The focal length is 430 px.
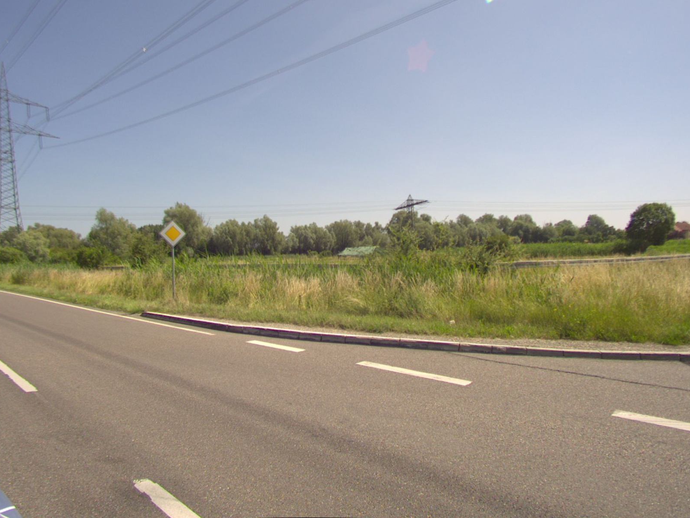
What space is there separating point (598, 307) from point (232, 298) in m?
9.60

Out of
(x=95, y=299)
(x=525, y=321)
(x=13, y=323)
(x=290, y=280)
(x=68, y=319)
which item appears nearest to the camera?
(x=525, y=321)

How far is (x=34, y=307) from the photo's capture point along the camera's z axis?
50.6 feet

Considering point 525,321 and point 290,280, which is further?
point 290,280

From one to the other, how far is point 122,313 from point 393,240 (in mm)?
11920

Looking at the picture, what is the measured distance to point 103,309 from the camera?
14157 millimetres

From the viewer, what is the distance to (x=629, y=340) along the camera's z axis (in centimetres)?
752

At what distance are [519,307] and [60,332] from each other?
9.92 meters

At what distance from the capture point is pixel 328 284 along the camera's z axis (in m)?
13.7

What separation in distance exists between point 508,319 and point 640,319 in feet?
6.80

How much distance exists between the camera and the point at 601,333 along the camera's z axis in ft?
25.3

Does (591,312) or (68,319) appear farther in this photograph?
(68,319)

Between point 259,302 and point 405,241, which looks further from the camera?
point 405,241

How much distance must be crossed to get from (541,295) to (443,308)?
2663 millimetres

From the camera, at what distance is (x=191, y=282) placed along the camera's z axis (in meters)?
16.7

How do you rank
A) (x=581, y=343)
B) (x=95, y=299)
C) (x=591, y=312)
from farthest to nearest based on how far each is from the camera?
(x=95, y=299) > (x=591, y=312) > (x=581, y=343)

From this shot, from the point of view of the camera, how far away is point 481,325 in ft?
28.5

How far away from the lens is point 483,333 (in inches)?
318

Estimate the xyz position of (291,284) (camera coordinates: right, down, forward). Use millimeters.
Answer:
(-1501, 685, 11878)

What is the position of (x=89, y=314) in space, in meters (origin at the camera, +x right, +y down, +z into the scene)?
(-7.98, 1.70, 12.87)

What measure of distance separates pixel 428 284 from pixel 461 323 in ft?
8.42

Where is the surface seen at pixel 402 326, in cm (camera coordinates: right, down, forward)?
(111, 129, 861)

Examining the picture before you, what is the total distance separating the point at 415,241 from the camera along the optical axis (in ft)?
67.2
